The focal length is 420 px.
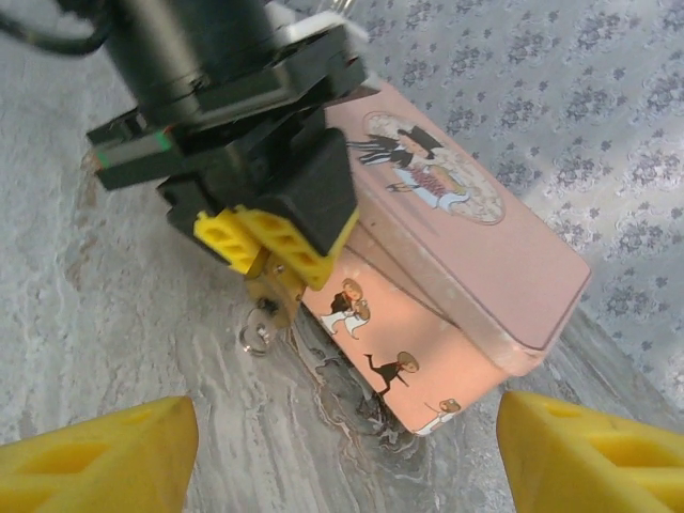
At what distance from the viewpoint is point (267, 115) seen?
0.141 metres

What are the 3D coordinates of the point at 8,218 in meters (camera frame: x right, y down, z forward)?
(-0.160, -0.018, 0.197)

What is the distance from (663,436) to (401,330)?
0.147m

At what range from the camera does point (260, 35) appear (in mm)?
134

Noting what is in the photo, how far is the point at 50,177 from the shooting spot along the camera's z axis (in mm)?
224

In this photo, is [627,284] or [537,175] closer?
[627,284]

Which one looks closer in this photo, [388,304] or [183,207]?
[183,207]

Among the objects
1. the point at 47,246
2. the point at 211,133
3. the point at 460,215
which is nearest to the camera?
the point at 211,133

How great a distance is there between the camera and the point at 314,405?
0.226 metres

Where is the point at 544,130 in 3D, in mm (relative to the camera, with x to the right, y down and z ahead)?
(278, -175, 574)

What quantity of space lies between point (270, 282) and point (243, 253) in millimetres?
23

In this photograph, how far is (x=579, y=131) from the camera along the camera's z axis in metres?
0.548

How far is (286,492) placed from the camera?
0.190 m

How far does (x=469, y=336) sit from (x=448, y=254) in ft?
0.131

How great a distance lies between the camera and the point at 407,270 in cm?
20.2

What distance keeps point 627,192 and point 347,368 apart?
0.473m

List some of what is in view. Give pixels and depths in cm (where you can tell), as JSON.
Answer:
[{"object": "pink tin", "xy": [470, 246], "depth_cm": 22.3}, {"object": "small brass padlock", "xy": [275, 290], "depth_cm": 16.5}, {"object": "small silver key", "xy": [258, 335]}]

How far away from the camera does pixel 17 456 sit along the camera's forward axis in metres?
0.066
